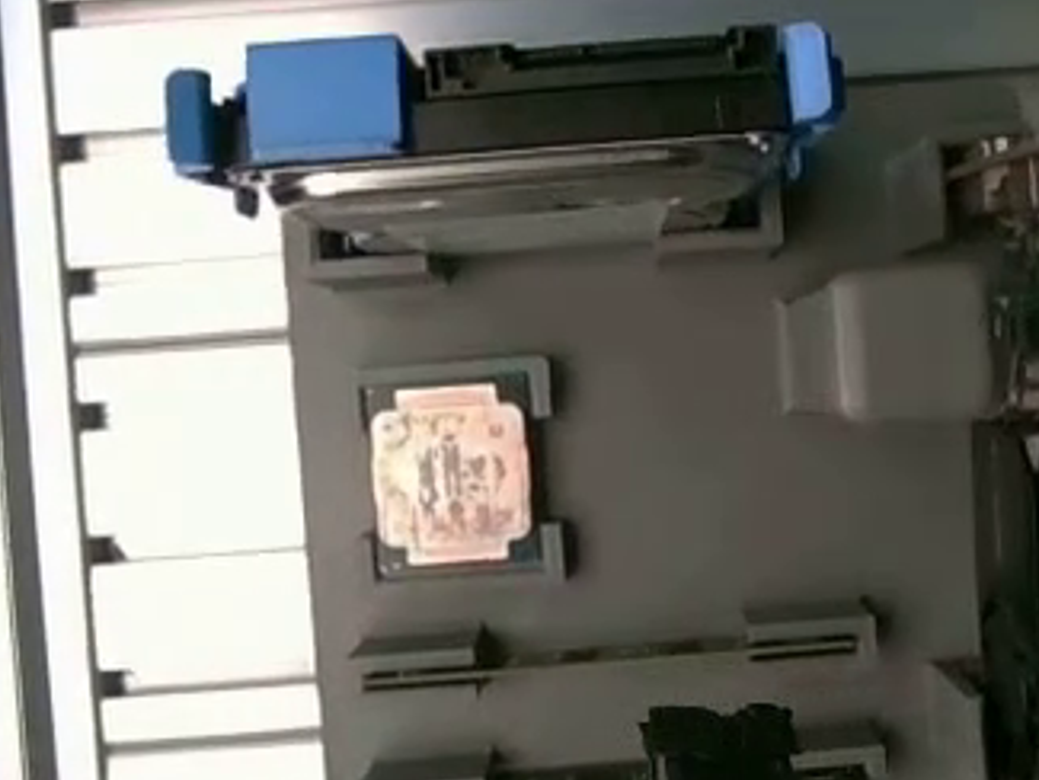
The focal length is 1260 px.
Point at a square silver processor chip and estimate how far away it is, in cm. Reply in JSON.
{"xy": [445, 442], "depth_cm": 34.9}
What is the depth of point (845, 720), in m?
0.363
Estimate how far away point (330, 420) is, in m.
0.363
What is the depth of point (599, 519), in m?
0.362
